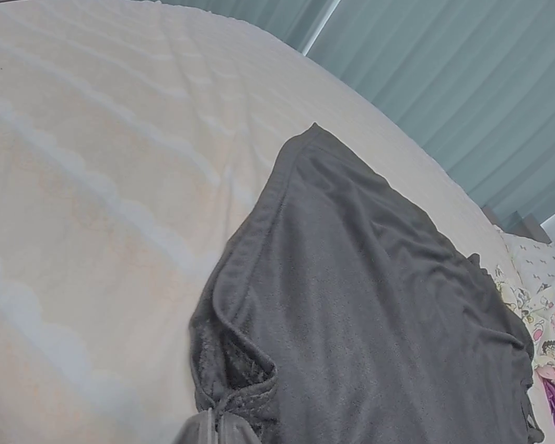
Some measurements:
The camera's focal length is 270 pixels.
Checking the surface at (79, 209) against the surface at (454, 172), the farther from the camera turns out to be the surface at (454, 172).
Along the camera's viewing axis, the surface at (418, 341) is 8.4 in out.
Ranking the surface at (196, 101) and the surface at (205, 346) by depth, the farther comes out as the surface at (196, 101).
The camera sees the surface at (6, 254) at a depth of 3.2 in.
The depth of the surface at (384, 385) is 6.3 in.
